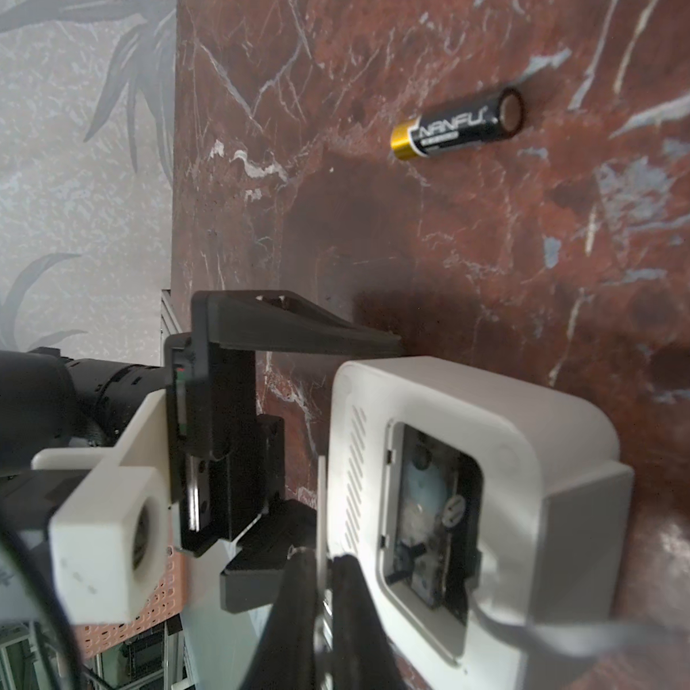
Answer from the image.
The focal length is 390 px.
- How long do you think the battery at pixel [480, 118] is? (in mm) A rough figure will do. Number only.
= 49
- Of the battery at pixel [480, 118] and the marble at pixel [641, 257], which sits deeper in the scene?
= battery
